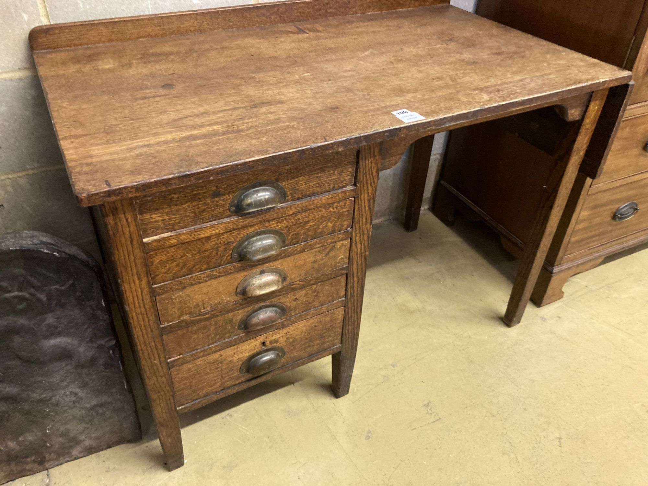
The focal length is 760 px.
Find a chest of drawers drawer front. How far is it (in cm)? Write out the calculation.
Position in the image: (227, 187)
Edges: (140, 218), (353, 164)
Apparent span = sqrt((353 - 140)^2 + (218 - 164)^2) = 220 px
Real span ≈ 39.0 cm
Depth = focal length * real span / apparent span = 760 * 39.0 / 220 = 134.7 cm
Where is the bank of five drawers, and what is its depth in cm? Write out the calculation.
Position in the image: (250, 269)
Edges: (176, 403), (339, 153)
Apparent span = sqrt((339 - 176)^2 + (403 - 153)^2) = 298 px
Real span ≈ 58.1 cm
Depth = focal length * real span / apparent span = 760 * 58.1 / 298 = 148.2 cm
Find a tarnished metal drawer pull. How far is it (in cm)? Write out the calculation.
Position in the image: (258, 197)
Edges: (229, 204), (285, 190)
Apparent span = sqrt((285 - 229)^2 + (204 - 190)^2) = 58 px
Real span ≈ 10.4 cm
Depth = focal length * real span / apparent span = 760 * 10.4 / 58 = 136.3 cm
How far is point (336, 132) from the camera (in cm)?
135.6
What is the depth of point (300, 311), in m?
1.634
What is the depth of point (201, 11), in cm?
173.3
